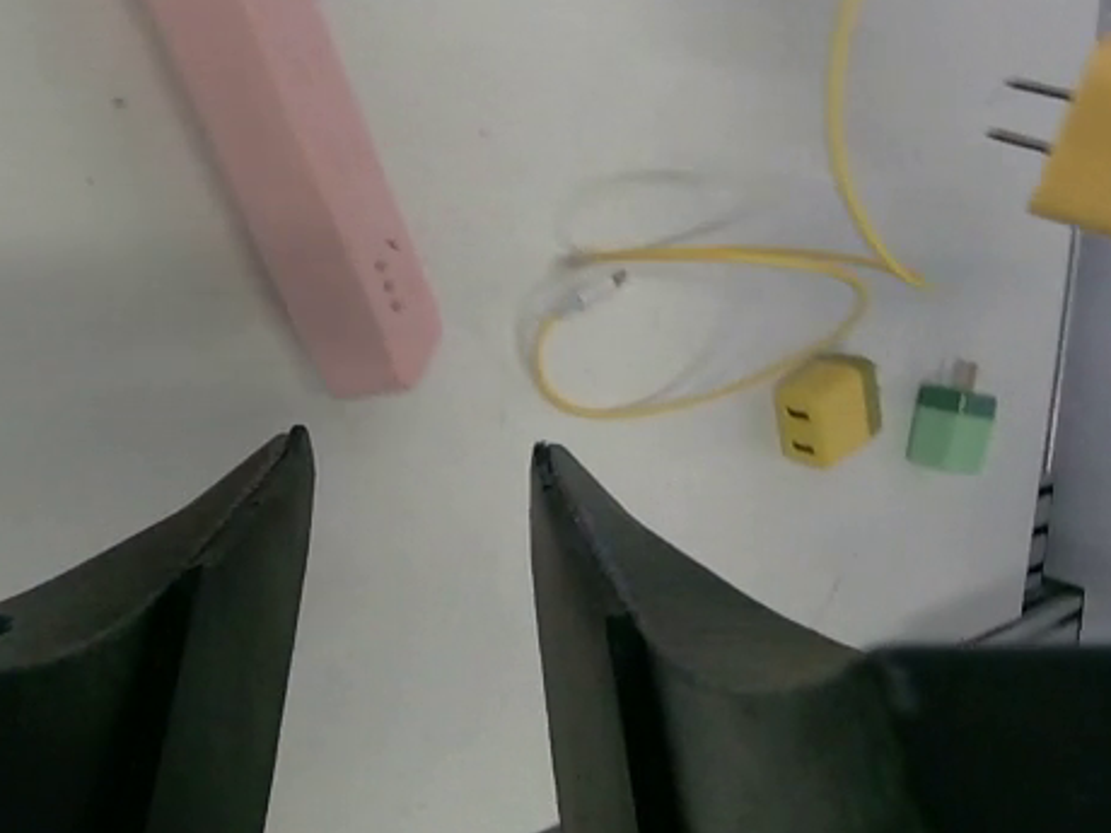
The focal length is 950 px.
Question: After mirroring the image horizontally, which of the two has the smaller x coordinate, the metal prong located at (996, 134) or the plug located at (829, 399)?
Answer: the metal prong

Question: If a scanner swept across the photo starting from its right edge, which would it reach first, the metal prong or the plug?
Answer: the metal prong

Question: Suppose the wrist-camera picture is spun 180 degrees. Of the plug or the metal prong, which ends up closer to the image's bottom?
Answer: the metal prong

